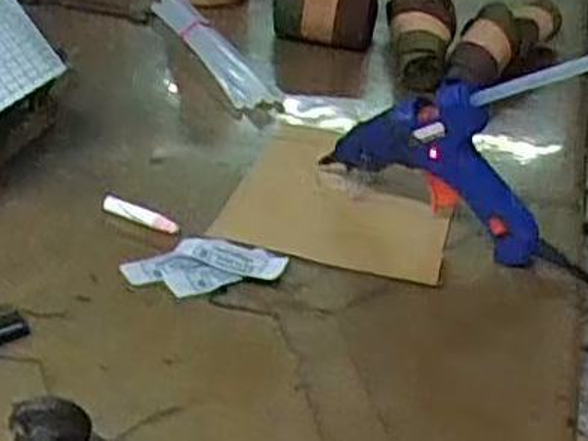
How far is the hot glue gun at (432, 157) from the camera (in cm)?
50.1
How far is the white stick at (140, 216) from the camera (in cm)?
51.2
